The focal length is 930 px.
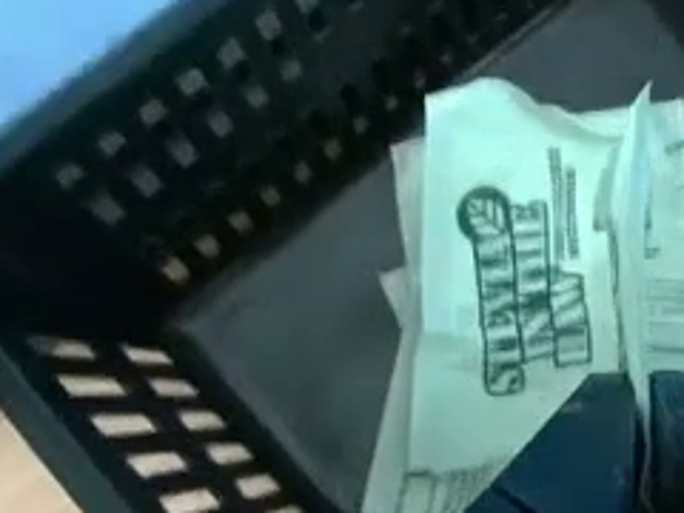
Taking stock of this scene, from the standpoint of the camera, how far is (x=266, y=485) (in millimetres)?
152

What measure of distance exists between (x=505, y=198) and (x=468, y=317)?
0.064 ft

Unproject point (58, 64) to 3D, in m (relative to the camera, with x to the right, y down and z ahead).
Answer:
(-0.323, -0.226, 1.165)

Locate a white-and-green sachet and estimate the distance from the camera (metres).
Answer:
(511, 306), 0.142 metres

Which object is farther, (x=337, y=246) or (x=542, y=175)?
(x=337, y=246)

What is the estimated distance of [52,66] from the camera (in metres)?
1.166

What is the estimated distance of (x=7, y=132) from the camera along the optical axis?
0.129 metres

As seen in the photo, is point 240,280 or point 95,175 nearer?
point 95,175

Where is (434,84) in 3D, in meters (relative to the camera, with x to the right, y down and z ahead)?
(0.018, -0.032, 0.173)

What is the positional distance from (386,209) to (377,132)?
1.4 cm

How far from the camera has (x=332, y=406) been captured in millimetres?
164

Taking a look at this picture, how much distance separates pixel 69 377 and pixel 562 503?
7.8cm

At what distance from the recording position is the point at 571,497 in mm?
71

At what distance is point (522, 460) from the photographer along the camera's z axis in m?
0.079

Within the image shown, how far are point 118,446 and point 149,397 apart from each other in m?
0.021

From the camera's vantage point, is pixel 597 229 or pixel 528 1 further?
pixel 528 1

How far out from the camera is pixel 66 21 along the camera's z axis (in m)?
1.184

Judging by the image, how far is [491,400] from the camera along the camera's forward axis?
14.2 centimetres
